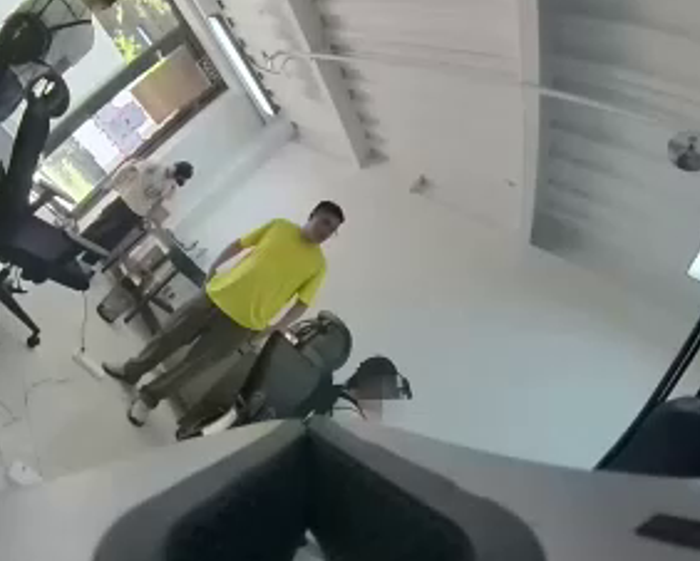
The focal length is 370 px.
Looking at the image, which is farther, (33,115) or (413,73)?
(413,73)

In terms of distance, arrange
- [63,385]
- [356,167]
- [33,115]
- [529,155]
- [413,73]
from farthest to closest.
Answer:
[356,167], [413,73], [529,155], [63,385], [33,115]

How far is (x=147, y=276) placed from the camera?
557.4 centimetres

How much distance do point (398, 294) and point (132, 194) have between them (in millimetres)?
3685

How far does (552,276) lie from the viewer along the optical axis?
13.086 feet

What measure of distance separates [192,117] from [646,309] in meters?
7.131

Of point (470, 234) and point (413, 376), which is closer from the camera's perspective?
point (413, 376)

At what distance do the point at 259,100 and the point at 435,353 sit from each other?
4181mm

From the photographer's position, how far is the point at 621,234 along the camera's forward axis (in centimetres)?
326.3

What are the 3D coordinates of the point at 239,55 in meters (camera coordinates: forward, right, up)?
(4.265, -1.453, 2.965)

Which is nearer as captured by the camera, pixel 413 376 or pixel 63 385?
pixel 63 385

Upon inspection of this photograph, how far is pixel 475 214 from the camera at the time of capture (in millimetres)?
4710

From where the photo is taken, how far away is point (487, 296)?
13.573 ft

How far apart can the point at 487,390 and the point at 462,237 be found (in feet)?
6.265

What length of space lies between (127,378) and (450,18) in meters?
4.341

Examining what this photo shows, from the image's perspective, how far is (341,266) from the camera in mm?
4888

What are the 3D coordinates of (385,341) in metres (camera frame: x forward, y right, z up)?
(4.234, 0.405, -0.687)

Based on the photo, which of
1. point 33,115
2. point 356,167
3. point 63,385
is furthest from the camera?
point 356,167

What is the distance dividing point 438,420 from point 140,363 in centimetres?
291.1

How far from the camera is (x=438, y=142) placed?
4214mm

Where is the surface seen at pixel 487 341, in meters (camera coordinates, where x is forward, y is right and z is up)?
(3.895, 1.450, -0.660)

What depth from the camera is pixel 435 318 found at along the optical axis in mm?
4194

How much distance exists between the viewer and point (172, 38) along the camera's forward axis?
4980 millimetres
